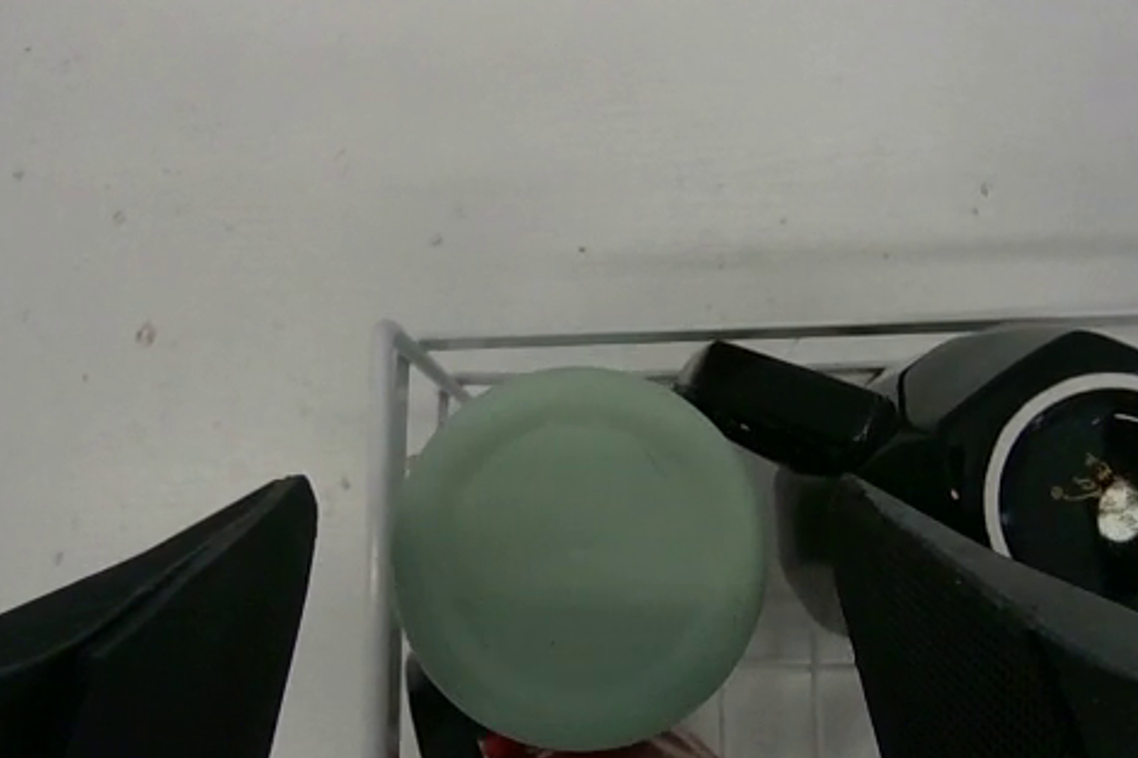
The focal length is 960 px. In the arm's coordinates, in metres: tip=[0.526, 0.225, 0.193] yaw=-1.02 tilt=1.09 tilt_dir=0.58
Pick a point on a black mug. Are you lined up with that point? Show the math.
Black mug: at (1068, 449)
Spot straight below the gripper: (566, 485)
Error right in the image ≈ 0.088 m
Error up in the image ≈ 0.007 m
Image right, in the arm's axes = (cos(yaw), sin(yaw)) = (cos(-1.02), sin(-1.02)) = (0.523, -0.852)
Image up, in the arm's axes = (-sin(yaw), cos(yaw)) = (0.852, 0.523)
Move = error right × image right + error up × image up = 0.088 × (0.523, -0.852) + 0.007 × (0.852, 0.523) = (0.052, -0.071) m
New position = tip + move = (0.526, 0.225) + (0.052, -0.071) = (0.578, 0.154) m
Distance to move = √(0.052² + (-0.071)²) = 0.088 m
Lined up (within 0.02 m)? 0.088 ≥ 0.02, so no
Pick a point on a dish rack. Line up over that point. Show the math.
Dish rack: at (788, 727)
Spot straight below the gripper: (566, 485)
Error right in the image ≈ 0.059 m
Error up in the image ≈ -0.063 m
Image right, in the arm's axes = (cos(yaw), sin(yaw)) = (cos(-1.02), sin(-1.02)) = (0.523, -0.852)
Image up, in the arm's axes = (-sin(yaw), cos(yaw)) = (0.852, 0.523)
Move = error right × image right + error up × image up = 0.059 × (0.523, -0.852) + (-0.063) × (0.852, 0.523) = (-0.023, -0.083) m
New position = tip + move = (0.526, 0.225) + (-0.023, -0.083) = (0.503, 0.142) m
Distance to move = √((-0.023)² + (-0.083)²) = 0.086 m
Lined up already (within 0.02 m)? 0.086 ≥ 0.02, so no
